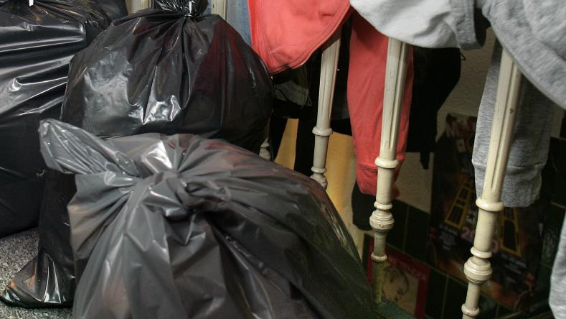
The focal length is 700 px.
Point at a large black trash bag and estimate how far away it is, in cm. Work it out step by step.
Pixel: (148, 99)
Opposite edges: (6, 301), (211, 14)
Apparent size = sqrt((211 - 6)^2 + (301 - 14)^2) = 353 px
Actual size ≈ 70.0 cm
Depth = focal length * actual size / apparent size = 700 * 70.0 / 353 = 138.8 cm
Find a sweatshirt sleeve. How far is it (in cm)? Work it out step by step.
Pixel: (522, 137)
Opposite edges: (498, 42), (522, 205)
Apparent size = sqrt((522 - 498)^2 + (205 - 42)^2) = 165 px
Actual size ≈ 27.2 cm
Depth = focal length * actual size / apparent size = 700 * 27.2 / 165 = 115.4 cm
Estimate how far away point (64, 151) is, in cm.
117.0
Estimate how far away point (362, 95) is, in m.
1.410
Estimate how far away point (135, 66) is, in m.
1.371
